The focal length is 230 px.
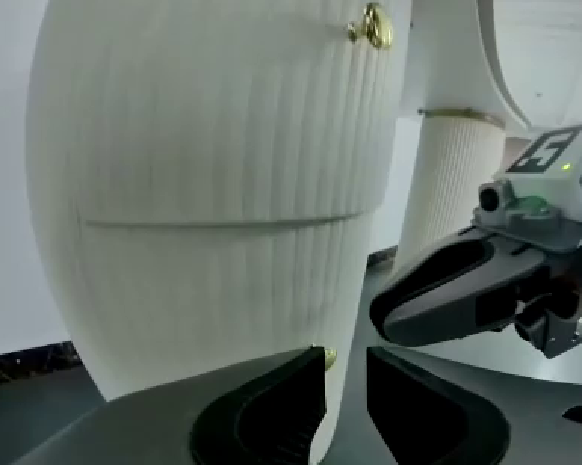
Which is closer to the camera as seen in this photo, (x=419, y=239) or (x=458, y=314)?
(x=458, y=314)

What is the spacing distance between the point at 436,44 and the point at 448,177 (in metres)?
0.401

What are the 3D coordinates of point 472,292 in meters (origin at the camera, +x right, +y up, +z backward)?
(0.091, -0.031, -0.091)

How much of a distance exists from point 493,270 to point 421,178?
625 millimetres

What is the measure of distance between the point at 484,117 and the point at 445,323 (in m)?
0.639

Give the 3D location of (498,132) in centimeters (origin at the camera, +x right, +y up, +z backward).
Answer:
(56.6, 29.6, -44.8)

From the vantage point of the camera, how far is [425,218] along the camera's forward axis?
0.622 metres

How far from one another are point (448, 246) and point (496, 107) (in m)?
0.519

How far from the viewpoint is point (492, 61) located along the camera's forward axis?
0.231 m

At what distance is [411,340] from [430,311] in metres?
0.023

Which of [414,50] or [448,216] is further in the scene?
[448,216]

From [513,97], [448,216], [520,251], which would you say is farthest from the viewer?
[448,216]

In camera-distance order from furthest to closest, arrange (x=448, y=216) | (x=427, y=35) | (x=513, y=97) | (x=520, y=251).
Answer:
1. (x=448, y=216)
2. (x=513, y=97)
3. (x=427, y=35)
4. (x=520, y=251)

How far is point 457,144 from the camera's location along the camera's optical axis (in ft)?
1.672

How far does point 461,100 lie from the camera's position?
0.401m

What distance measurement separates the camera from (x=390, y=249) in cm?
126.7

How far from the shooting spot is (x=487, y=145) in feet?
1.569

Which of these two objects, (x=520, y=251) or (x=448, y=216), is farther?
(x=448, y=216)

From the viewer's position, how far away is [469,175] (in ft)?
1.721

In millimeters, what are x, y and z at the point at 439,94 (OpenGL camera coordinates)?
(334, 336, -417)

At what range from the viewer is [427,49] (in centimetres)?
27.9

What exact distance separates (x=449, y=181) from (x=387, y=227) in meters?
0.680

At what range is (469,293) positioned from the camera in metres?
0.091
